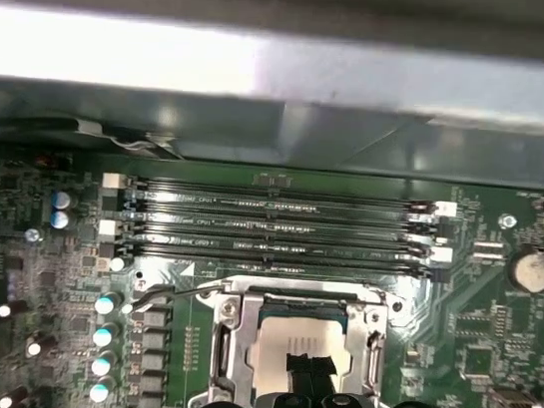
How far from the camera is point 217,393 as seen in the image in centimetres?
18.7

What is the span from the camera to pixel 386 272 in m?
0.192

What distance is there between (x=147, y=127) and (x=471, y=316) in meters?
0.177

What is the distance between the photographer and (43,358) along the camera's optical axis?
7.52 inches

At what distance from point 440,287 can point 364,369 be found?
0.056 m

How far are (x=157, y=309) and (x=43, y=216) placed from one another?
0.232 feet

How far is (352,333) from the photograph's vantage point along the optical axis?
7.31 inches

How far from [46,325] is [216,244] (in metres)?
0.091

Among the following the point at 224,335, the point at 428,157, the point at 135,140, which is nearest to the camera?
the point at 428,157

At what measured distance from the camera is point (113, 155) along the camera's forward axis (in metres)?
0.193

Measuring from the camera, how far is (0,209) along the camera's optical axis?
7.55 inches

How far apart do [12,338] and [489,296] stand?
0.237m

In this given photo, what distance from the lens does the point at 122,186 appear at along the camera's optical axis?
6.95 inches

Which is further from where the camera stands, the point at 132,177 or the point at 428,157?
the point at 132,177

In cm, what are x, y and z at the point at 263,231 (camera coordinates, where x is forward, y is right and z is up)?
(19.2, -0.4, -1.4)

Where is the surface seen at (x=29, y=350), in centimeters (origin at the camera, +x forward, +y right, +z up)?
(17.8, -11.0, -6.7)

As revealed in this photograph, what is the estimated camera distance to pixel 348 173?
185 mm

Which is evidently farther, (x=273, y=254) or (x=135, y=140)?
(x=273, y=254)

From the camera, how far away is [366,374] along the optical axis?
18.7 cm

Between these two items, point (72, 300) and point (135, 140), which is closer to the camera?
point (135, 140)

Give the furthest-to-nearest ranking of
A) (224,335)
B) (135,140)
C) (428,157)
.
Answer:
(224,335)
(135,140)
(428,157)

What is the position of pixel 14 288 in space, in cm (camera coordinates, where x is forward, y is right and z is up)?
(19.1, -12.4, -4.1)

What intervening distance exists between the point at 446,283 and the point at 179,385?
0.470ft
